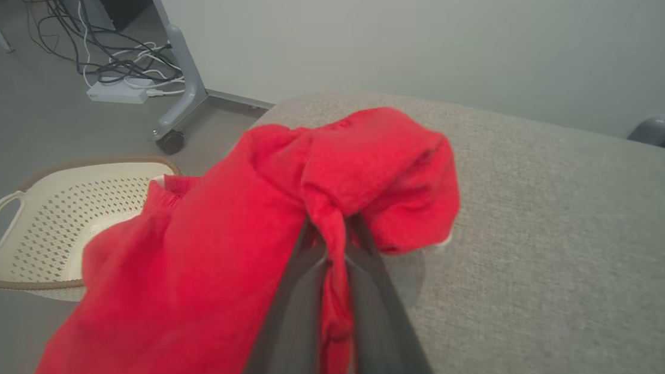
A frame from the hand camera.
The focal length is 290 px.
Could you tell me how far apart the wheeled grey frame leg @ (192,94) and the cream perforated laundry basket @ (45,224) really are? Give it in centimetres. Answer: Around 44.7 cm, point to point.
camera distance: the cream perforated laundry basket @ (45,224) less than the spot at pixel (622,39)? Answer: Nope.
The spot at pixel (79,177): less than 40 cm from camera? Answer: Nope.
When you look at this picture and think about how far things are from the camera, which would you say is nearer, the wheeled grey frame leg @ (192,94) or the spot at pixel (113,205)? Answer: It looks like the spot at pixel (113,205) is nearer.
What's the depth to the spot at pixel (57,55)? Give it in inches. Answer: I'd estimate 43.7 in.
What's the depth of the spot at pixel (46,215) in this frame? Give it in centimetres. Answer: Looks like 48.2 cm.
